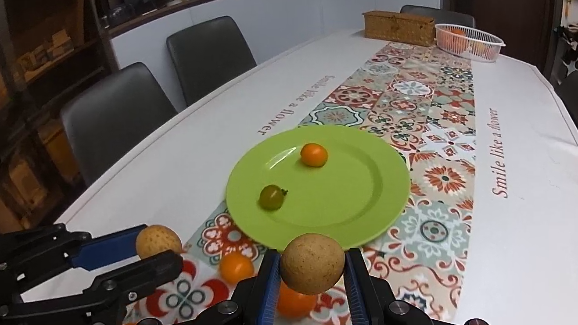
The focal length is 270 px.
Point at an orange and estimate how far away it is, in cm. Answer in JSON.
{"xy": [314, 155], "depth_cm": 34.3}
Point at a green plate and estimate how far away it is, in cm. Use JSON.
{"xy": [348, 199], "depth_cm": 30.9}
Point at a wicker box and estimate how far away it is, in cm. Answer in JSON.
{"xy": [395, 26], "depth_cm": 81.4}
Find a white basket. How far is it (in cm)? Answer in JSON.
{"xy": [475, 44], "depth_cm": 65.8}
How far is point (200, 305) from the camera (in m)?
0.229
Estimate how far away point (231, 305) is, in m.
0.077
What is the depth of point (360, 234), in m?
0.255
